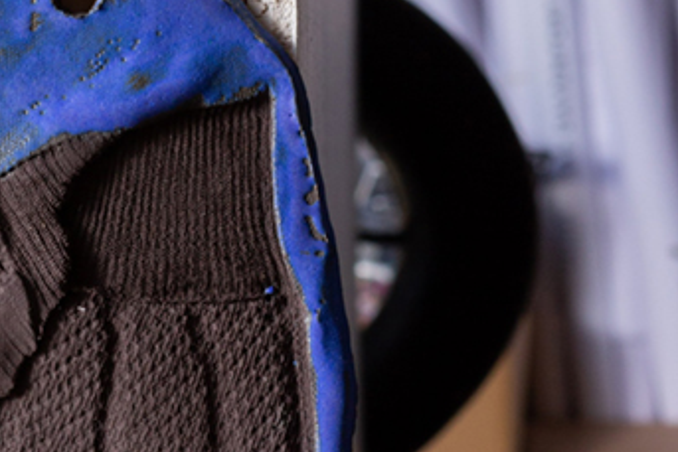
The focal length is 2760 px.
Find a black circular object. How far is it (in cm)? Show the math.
Pixel: (441, 224)
Edges: (433, 20), (441, 429)
Size in pixels = sqrt((441 - 433)**2 + (429 - 20)**2) = 409 px
Physical size ~ 28.4 cm
Depth = focal length * physical size / size in pixels = 2760 * 28.4 / 409 = 191.6 cm
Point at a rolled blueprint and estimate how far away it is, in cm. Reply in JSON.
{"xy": [635, 95], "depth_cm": 276.8}
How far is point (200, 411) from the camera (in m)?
1.313
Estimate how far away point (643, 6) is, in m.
2.769
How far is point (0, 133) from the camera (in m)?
1.307
